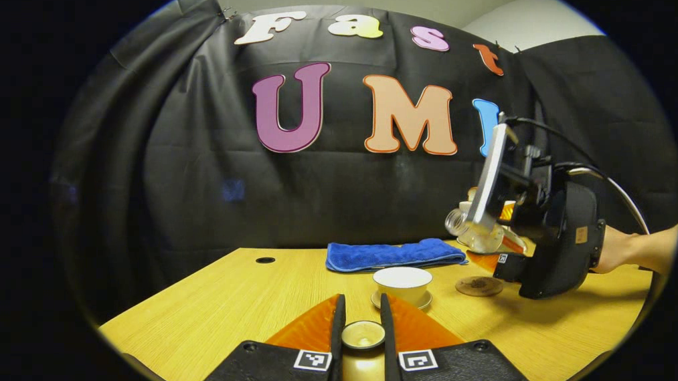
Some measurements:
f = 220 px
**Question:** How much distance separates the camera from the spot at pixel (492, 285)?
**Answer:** 27.3cm

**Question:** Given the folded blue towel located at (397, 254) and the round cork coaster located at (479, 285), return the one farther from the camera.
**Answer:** the folded blue towel

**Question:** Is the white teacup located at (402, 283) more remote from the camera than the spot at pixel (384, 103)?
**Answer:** no

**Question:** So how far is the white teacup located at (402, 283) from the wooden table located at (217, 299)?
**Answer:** 30.0cm

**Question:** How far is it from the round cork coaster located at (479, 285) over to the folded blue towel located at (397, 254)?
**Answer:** 20.1cm

